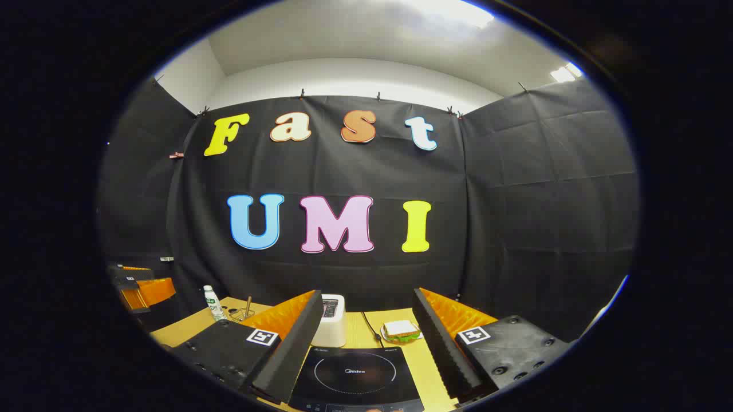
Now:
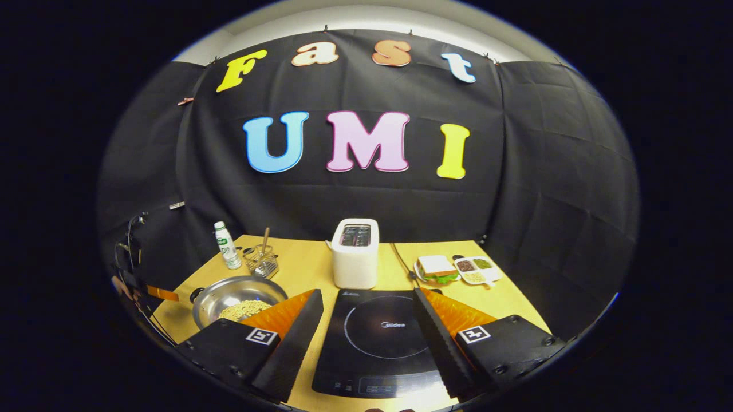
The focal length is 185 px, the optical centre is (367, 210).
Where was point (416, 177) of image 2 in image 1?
[382, 255]
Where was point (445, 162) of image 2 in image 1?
[409, 238]
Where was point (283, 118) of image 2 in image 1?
[261, 199]
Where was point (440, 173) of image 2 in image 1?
[405, 248]
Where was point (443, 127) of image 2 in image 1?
[405, 205]
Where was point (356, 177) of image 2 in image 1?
[327, 258]
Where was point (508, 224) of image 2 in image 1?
[479, 282]
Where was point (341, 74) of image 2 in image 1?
[312, 154]
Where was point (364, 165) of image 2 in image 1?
[334, 247]
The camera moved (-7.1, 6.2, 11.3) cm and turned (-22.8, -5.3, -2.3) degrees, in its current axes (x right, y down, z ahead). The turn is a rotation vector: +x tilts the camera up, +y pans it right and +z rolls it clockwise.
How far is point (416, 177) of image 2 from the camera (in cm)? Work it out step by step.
Match in image 1: (382, 255)
Lens distortion: too large to triangulate
Depth by eye ≈ 84.5 cm
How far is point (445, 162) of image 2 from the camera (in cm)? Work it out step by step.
Match in image 1: (409, 238)
Lens distortion: too large to triangulate
Depth by eye ≈ 83.0 cm
